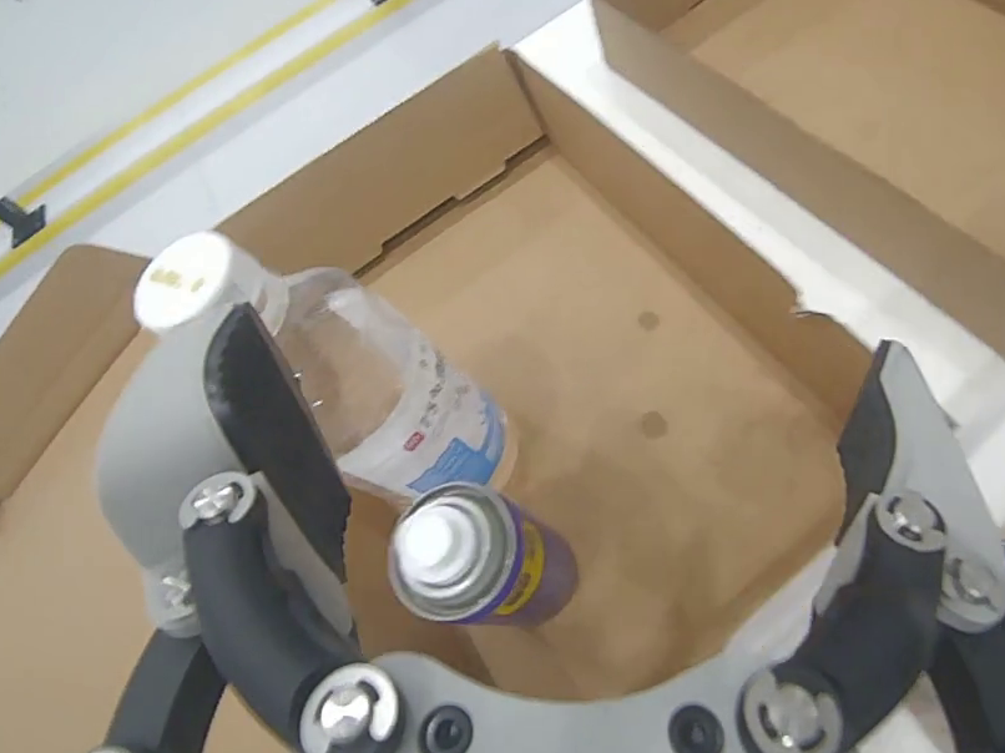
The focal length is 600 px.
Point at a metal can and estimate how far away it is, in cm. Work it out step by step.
Location: (468, 559)
Endpoints: (480, 623), (486, 487)
Size in pixels = sqrt((486 - 480)^2 + (623 - 487)^2) = 136 px
Actual size ≈ 4.2 cm
Depth = focal length * actual size / size in pixels = 600 * 4.2 / 136 = 18.5 cm
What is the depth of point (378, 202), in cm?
36.3
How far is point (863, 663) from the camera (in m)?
0.069
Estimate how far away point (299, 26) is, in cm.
208.8
